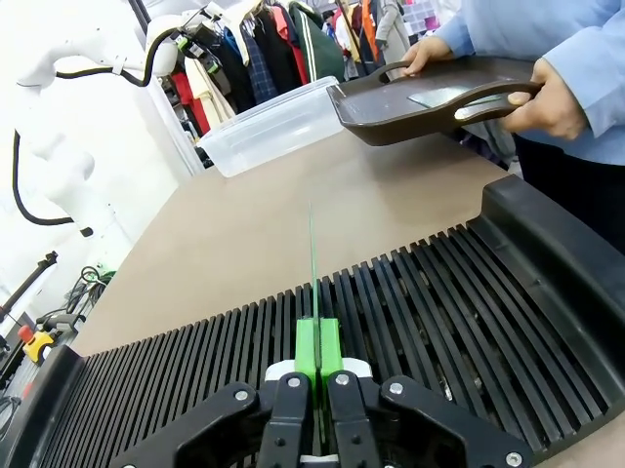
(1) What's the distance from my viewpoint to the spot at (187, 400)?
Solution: 212 mm
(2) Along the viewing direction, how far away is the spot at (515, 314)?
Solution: 168 mm
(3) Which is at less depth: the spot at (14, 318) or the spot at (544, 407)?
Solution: The spot at (544, 407)
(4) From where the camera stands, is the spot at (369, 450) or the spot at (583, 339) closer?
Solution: The spot at (369, 450)
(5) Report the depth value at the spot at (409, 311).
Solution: 211 mm
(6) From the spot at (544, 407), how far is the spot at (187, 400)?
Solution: 212 mm
